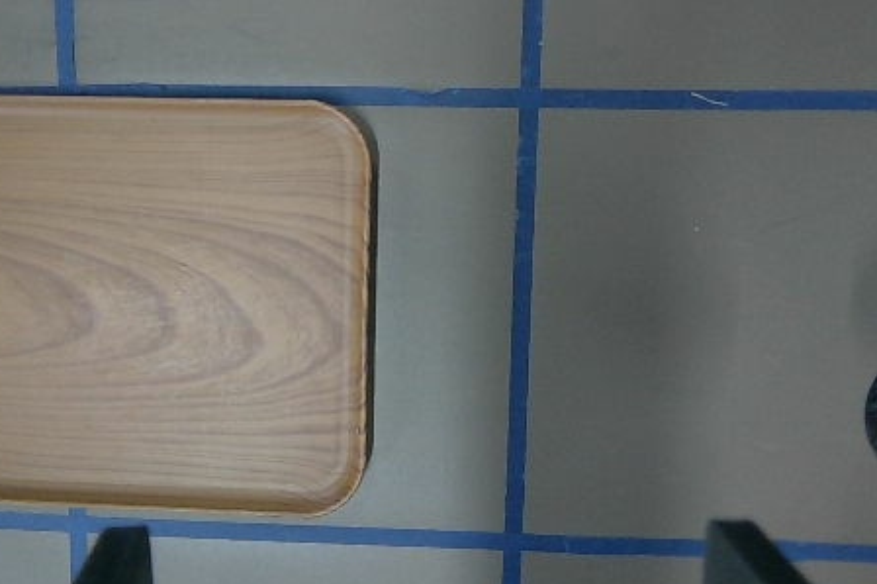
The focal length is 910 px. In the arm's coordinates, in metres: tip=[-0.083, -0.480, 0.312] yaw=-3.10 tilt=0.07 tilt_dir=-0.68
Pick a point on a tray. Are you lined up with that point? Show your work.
Tray: pixel (96, 300)
Going straight down, the gripper lands at: (413, 288)
Offset right in the image ~ -0.172 m
Offset up in the image ~ -0.005 m
Image right, in the arm's axes = (cos(yaw), sin(yaw)) = (cos(-3.10), sin(-3.10)) = (-0.999, -0.042)
Image up, in the arm's axes = (-sin(yaw), cos(yaw)) = (0.042, -0.999)
Move = offset right * image right + offset up * image up = -0.172 * (-0.999, -0.042) + (-0.005) * (0.042, -0.999) = (0.172, 0.012) m
Goal = tip + move = (-0.083, -0.480) + (0.172, 0.012) = (0.089, -0.468) m
Distance to move = sqrt(0.172**2 + 0.012**2) = 0.172 m
Lined up (within 0.02 m)? 0.172 >= 0.02, so no
